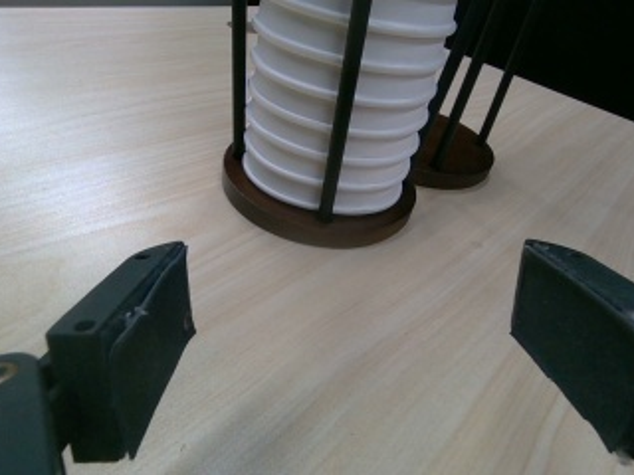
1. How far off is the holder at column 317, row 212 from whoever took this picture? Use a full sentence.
Relative to the camera, the holder at column 317, row 212 sits at a depth of 7.8 inches.
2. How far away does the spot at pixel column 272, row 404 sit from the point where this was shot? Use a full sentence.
By my estimate, the spot at pixel column 272, row 404 is 5.4 inches from the camera.
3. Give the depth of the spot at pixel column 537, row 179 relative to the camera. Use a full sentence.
The camera sees the spot at pixel column 537, row 179 at a depth of 12.3 inches.
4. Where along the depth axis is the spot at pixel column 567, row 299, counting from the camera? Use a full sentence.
The distance from the camera to the spot at pixel column 567, row 299 is 2.7 inches.
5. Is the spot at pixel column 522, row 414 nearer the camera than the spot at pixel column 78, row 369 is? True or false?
False
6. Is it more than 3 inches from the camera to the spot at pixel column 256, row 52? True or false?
True
